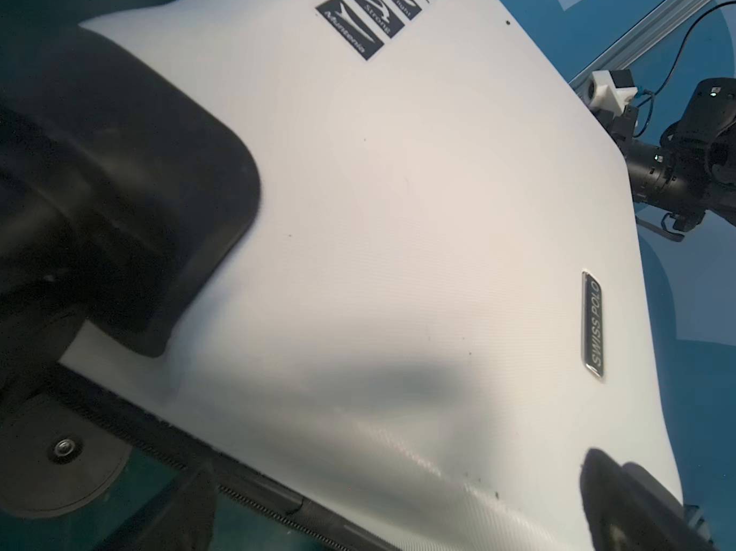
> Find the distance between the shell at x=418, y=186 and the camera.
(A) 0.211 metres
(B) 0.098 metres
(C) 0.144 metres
(C) 0.144 metres
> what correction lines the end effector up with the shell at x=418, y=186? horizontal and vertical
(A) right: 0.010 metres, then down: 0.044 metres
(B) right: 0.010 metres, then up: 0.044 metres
(B) right: 0.010 metres, then up: 0.044 metres
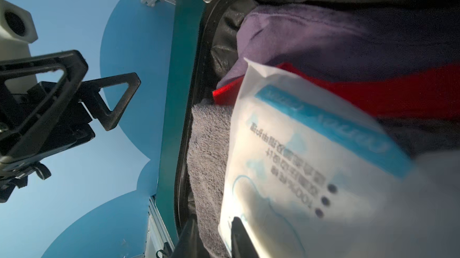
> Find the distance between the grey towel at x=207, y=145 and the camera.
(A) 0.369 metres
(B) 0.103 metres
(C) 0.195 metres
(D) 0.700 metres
(C) 0.195 metres
